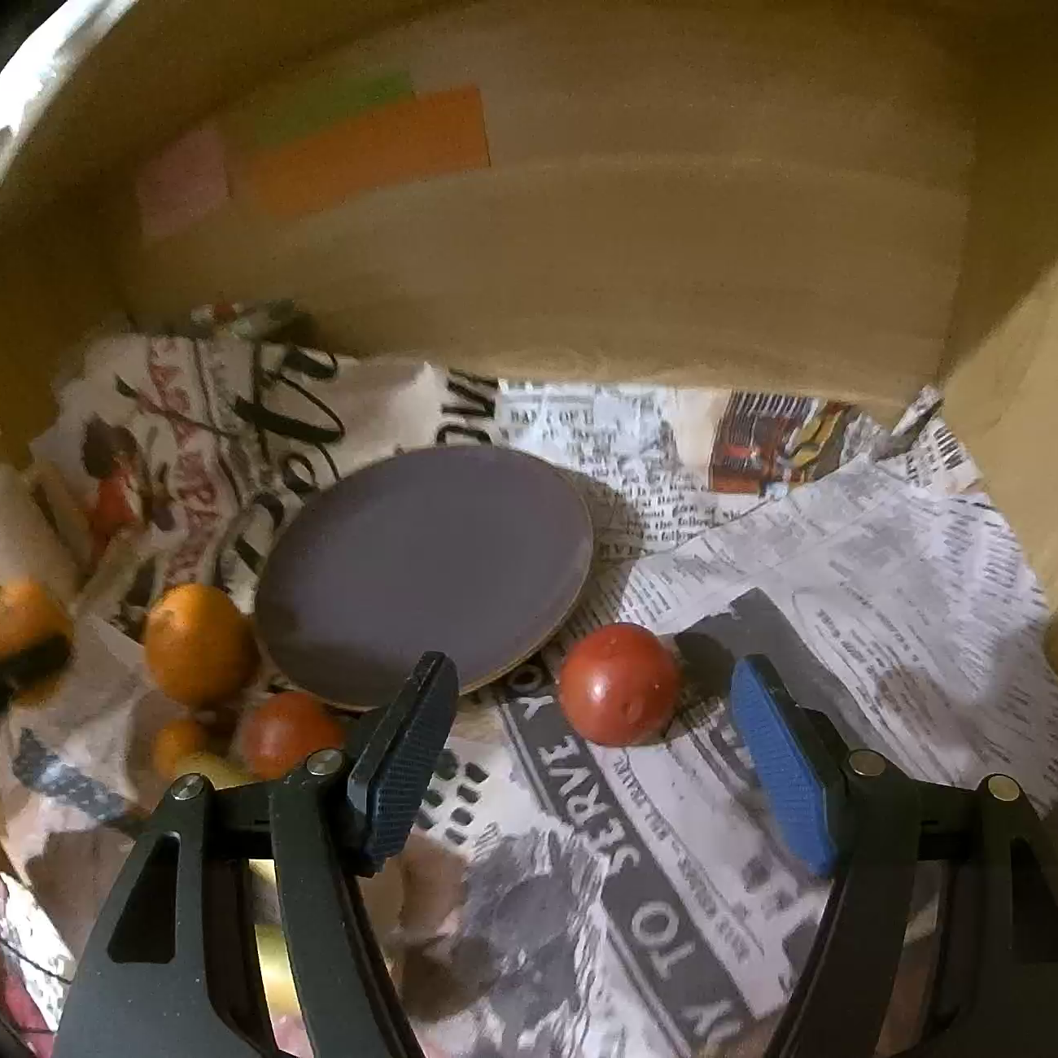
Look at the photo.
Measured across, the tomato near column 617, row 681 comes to 4.8 cm.
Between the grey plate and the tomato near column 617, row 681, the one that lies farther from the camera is the grey plate.
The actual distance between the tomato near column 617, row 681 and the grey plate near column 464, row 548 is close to 13.4 cm.
